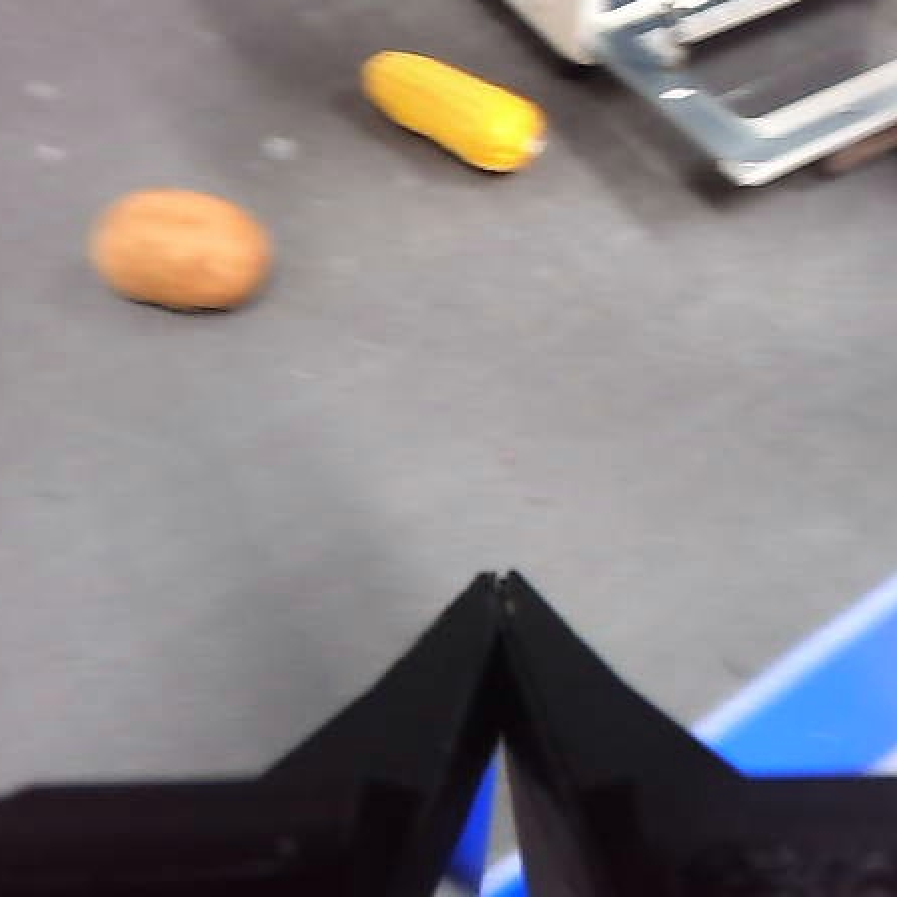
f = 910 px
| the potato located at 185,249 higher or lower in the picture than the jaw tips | Higher |
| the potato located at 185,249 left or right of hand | Left |
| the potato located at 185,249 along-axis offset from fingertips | 0.358 m |
